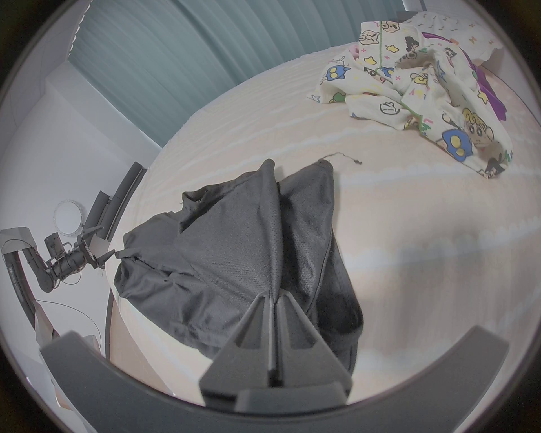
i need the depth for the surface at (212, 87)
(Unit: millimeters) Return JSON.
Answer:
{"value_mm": 1158}
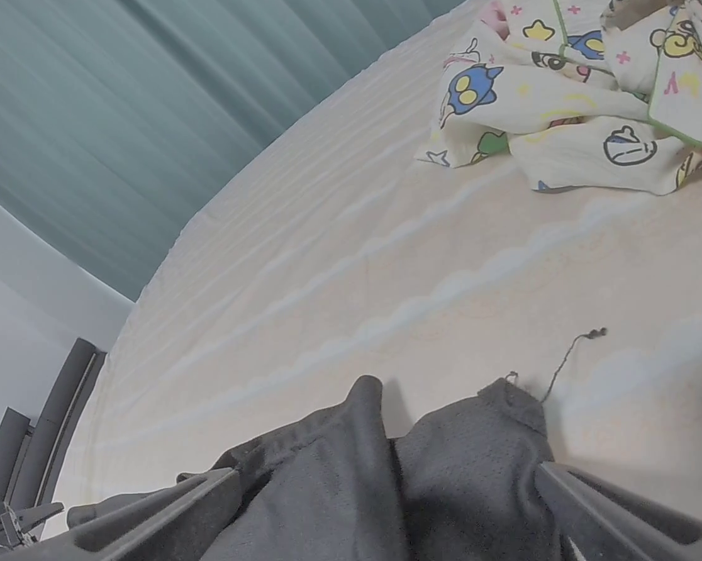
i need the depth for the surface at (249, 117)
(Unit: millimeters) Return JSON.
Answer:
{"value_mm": 1426}
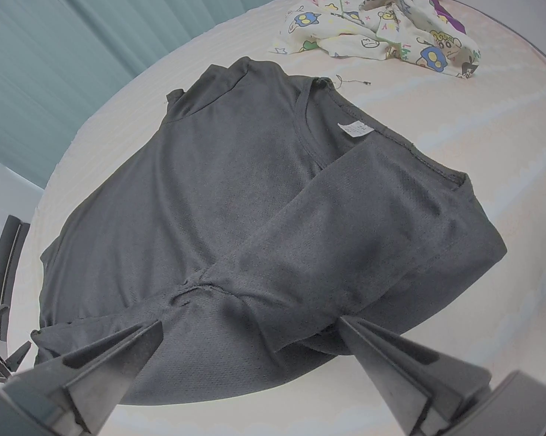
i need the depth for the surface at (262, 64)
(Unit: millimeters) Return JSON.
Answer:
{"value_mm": 229}
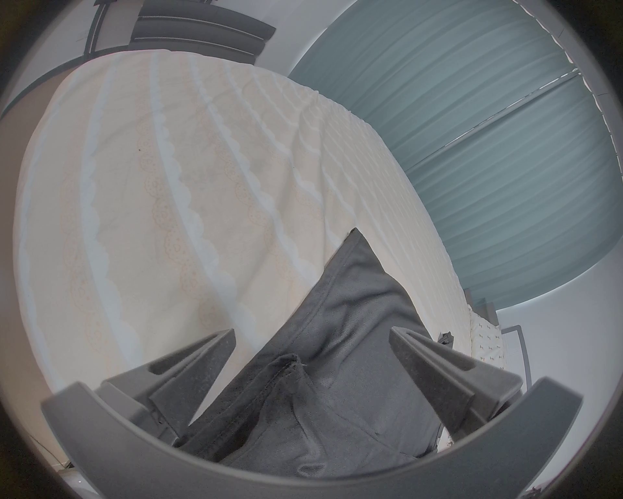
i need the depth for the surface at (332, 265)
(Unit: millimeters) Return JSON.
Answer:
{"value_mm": 198}
